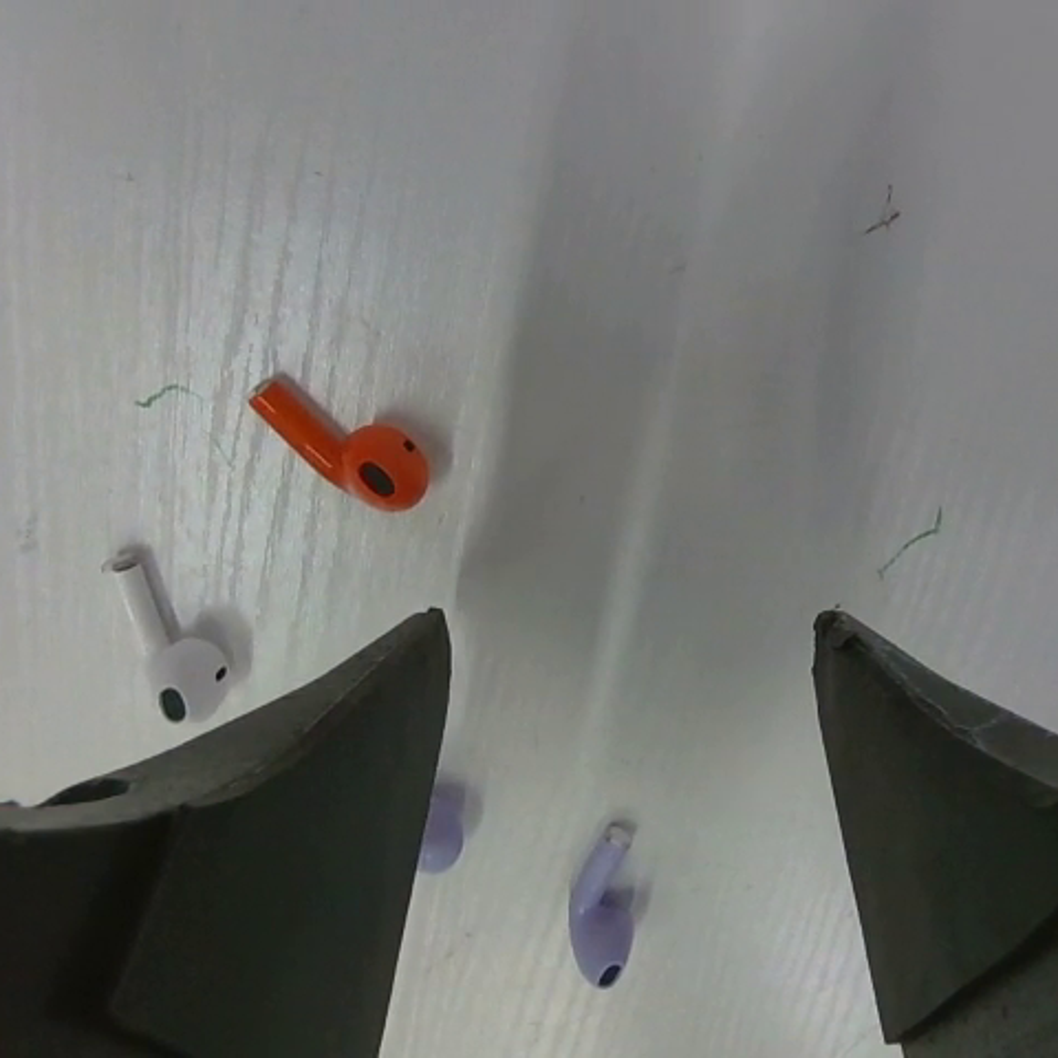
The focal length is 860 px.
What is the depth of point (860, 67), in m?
0.14
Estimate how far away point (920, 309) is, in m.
0.15
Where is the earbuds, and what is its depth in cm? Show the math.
Pixel: (349, 448)
Opposite edges: (251, 399), (429, 487)
Size in the image = sqrt((429 - 251)^2 + (487 - 399)^2) = 199 px
True size: about 3.2 cm
Distance from the camera = focal length * true size / size in the image = 860 * 3.2 / 199 = 13.8 cm
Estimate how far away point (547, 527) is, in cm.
15.8
